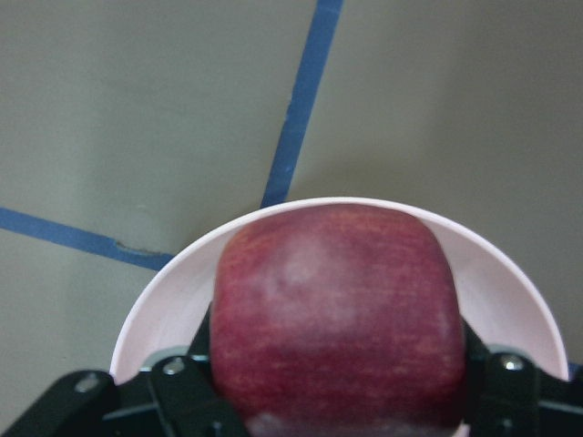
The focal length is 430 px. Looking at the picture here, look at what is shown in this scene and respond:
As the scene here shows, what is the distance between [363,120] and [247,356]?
110mm

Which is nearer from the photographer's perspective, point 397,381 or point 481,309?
point 397,381

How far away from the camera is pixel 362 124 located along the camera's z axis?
0.178 metres

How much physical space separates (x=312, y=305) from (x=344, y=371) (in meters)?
0.018

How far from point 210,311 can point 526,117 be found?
0.485 feet

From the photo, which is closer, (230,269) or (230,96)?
(230,269)

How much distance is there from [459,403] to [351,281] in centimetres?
4.3

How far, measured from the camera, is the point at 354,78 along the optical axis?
0.567 ft

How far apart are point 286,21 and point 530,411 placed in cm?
15.1

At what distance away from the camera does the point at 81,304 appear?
0.664 ft

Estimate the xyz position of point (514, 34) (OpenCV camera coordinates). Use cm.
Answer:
(8.5, -7.2, 16.7)

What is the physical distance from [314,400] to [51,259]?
0.496 feet

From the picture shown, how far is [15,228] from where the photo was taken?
192 millimetres

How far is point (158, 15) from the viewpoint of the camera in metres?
0.168

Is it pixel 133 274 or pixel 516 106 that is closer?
pixel 516 106

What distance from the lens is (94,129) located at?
0.591 ft

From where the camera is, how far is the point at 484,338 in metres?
0.189

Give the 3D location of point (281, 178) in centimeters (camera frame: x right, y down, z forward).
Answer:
(-0.7, -1.6, 18.5)

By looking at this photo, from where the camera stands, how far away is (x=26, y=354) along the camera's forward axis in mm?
210

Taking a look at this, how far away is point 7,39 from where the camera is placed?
0.171m

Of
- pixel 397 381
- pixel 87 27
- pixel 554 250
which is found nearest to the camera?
pixel 397 381

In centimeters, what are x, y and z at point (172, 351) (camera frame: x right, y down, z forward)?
(-3.4, 3.6, 11.4)

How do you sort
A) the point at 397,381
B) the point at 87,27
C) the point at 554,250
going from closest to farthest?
1. the point at 397,381
2. the point at 87,27
3. the point at 554,250
